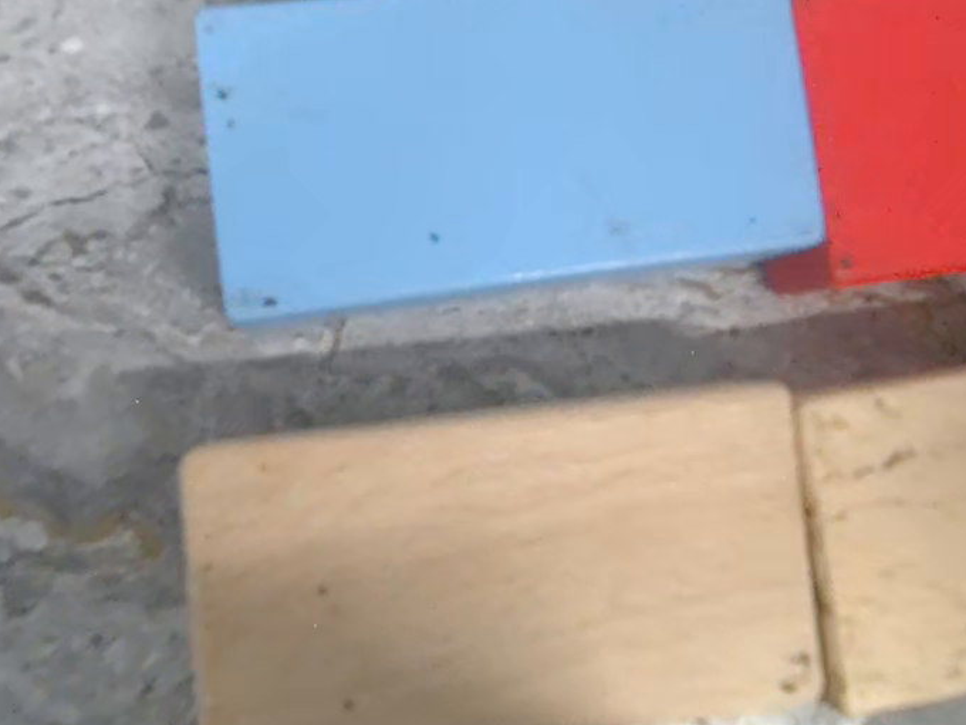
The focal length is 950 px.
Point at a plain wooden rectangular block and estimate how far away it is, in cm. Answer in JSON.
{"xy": [458, 584], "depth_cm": 8.7}
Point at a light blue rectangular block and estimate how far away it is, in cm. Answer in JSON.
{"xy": [458, 141], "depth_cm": 9.1}
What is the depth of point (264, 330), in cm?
10.2
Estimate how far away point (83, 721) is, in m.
0.096
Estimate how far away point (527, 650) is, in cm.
8.8
